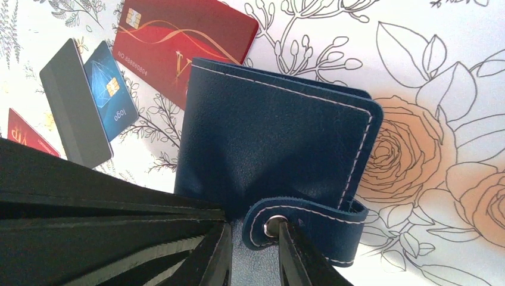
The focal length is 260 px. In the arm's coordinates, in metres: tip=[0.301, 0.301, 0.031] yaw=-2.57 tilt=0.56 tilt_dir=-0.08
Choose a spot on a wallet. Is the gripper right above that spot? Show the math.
Wallet: at (281, 130)
Spot straight below the gripper: (258, 236)
Gap right in the picture ≈ 0.007 m
Gap up in the picture ≈ 0.039 m
Picture right, in the arm's axes = (cos(yaw), sin(yaw)) = (cos(-2.57), sin(-2.57)) = (-0.841, -0.541)
Picture up, in the arm's axes = (-sin(yaw), cos(yaw)) = (0.541, -0.841)
Move = gap right * picture right + gap up * picture up = 0.007 * (-0.841, -0.541) + 0.039 * (0.541, -0.841) = (0.015, -0.037) m
Target = tip + move = (0.301, 0.301) + (0.015, -0.037) = (0.316, 0.264) m
Length of the move = sqrt(0.015^2 + (-0.037)^2) = 0.040 m
Lined up (within 0.02 m)? 0.040 >= 0.02, so no
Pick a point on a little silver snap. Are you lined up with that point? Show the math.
Little silver snap: at (270, 226)
Spot straight below the gripper: (258, 236)
Gap right in the picture ≈ 0.005 m
Gap up in the picture ≈ 0.005 m
Picture right, in the arm's axes = (cos(yaw), sin(yaw)) = (cos(-2.57), sin(-2.57)) = (-0.841, -0.541)
Picture up, in the arm's axes = (-sin(yaw), cos(yaw)) = (0.541, -0.841)
Move = gap right * picture right + gap up * picture up = 0.005 * (-0.841, -0.541) + 0.005 * (0.541, -0.841) = (-0.001, -0.007) m
Target = tip + move = (0.301, 0.301) + (-0.001, -0.007) = (0.300, 0.294) m
Length of the move = sqrt((-0.001)^2 + (-0.007)^2) = 0.007 m
Lined up (within 0.02 m)? 0.007 < 0.02, so yes
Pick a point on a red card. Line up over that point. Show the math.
Red card: at (172, 31)
Spot straight below the gripper: (258, 236)
Gap right in the picture ≈ -0.057 m
Gap up in the picture ≈ 0.088 m
Picture right, in the arm's axes = (cos(yaw), sin(yaw)) = (cos(-2.57), sin(-2.57)) = (-0.841, -0.541)
Picture up, in the arm's axes = (-sin(yaw), cos(yaw)) = (0.541, -0.841)
Move = gap right * picture right + gap up * picture up = -0.057 * (-0.841, -0.541) + 0.088 * (0.541, -0.841) = (0.096, -0.043) m
Target = tip + move = (0.301, 0.301) + (0.096, -0.043) = (0.397, 0.258) m
Length of the move = sqrt(0.096^2 + (-0.043)^2) = 0.105 m
Already lined up (within 0.02 m)? 0.105 >= 0.02, so no
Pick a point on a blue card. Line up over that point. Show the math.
Blue card: at (114, 103)
Spot straight below the gripper: (258, 236)
Gap right in the picture ≈ -0.111 m
Gap up in the picture ≈ 0.053 m
Picture right, in the arm's axes = (cos(yaw), sin(yaw)) = (cos(-2.57), sin(-2.57)) = (-0.841, -0.541)
Picture up, in the arm's axes = (-sin(yaw), cos(yaw)) = (0.541, -0.841)
Move = gap right * picture right + gap up * picture up = -0.111 * (-0.841, -0.541) + 0.053 * (0.541, -0.841) = (0.122, 0.015) m
Target = tip + move = (0.301, 0.301) + (0.122, 0.015) = (0.423, 0.316) m
Length of the move = sqrt(0.122^2 + 0.015^2) = 0.123 m
Already lined up (within 0.02 m)? 0.123 >= 0.02, so no
